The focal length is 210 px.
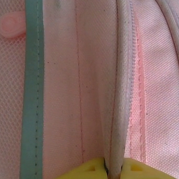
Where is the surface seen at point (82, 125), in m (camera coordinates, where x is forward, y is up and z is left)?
(0.098, -0.017, 0.003)

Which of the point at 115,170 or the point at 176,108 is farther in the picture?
the point at 176,108

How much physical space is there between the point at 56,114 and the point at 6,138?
0.02m

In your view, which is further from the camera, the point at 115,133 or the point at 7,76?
the point at 7,76

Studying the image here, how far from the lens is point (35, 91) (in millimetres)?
99

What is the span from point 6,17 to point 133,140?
0.09 meters

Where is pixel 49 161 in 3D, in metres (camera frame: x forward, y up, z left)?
(0.094, -0.033, 0.018)

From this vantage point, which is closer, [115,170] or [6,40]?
[115,170]

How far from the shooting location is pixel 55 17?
10.7 cm

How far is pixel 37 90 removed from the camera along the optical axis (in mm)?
99

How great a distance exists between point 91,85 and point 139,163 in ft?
0.13

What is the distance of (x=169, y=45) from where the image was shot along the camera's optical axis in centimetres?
10.9

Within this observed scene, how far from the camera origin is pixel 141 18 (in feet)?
0.35

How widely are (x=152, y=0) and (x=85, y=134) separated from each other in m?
0.08

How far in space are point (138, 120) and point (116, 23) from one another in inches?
1.83

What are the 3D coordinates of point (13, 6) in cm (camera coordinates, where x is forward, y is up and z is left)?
(10.5, 4.1, 3.7)

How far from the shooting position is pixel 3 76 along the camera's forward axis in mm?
99

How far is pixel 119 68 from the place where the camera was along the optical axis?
83mm

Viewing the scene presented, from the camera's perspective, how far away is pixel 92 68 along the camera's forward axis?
0.10 meters

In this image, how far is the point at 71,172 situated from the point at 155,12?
92 millimetres

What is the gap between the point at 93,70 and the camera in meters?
0.10
